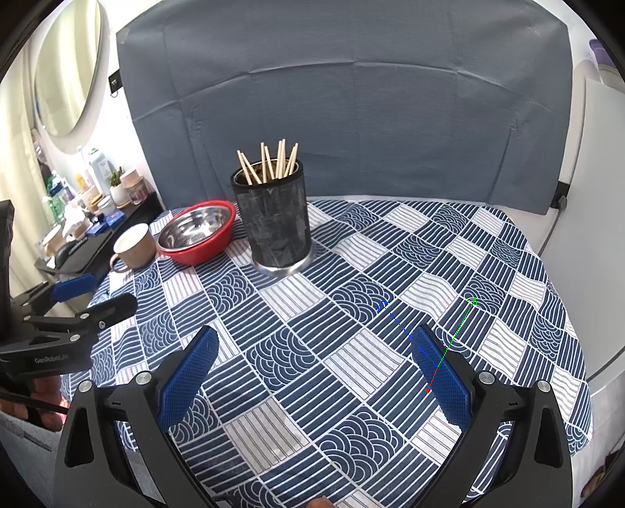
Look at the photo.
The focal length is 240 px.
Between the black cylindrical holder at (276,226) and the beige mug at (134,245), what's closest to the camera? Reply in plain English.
Out of the black cylindrical holder at (276,226) and the beige mug at (134,245), closest to the camera is the black cylindrical holder.
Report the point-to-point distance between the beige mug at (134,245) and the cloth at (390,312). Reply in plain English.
The distance of the beige mug at (134,245) from the cloth at (390,312) is about 50.0 cm.
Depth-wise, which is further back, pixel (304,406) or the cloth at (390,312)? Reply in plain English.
Comparing the cloth at (390,312) and pixel (304,406), the more distant object is the cloth at (390,312).
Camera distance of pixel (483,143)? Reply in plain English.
Pixel (483,143) is at a depth of 38.6 cm.
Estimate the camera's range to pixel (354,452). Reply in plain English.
In camera coordinates, pixel (354,452) has a depth of 19.1 cm.
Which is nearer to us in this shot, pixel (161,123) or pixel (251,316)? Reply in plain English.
Looking at pixel (161,123) and pixel (251,316), what sits nearer the lens is pixel (251,316).
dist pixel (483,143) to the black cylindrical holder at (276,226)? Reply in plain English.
Measured in 3D, the distance from pixel (483,143) to the black cylindrical holder at (276,226) is 48.4 cm.
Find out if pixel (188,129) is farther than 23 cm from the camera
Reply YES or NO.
YES
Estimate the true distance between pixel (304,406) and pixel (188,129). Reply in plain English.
The distance from pixel (304,406) to pixel (188,129) is 60.6 cm.
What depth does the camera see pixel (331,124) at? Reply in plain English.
In camera coordinates, pixel (331,124) has a depth of 43.5 cm.
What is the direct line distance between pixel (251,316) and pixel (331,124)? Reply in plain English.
Pixel (251,316) and pixel (331,124) sit about 39.3 cm from each other.
